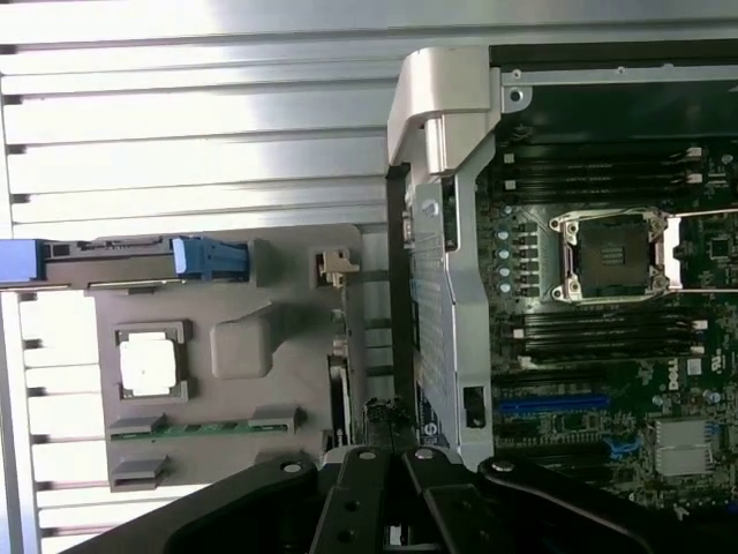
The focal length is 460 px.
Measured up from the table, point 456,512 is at 11.6in.
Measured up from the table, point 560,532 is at 11.3in.
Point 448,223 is 5.8in above the table.
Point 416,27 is 0.0in above the table.
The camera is 14.8in above the table.
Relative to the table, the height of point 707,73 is 6.3in.
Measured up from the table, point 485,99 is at 6.5in.
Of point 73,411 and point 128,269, point 128,269 is higher.
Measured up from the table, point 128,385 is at 0.8in.
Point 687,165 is 0.8in above the table.
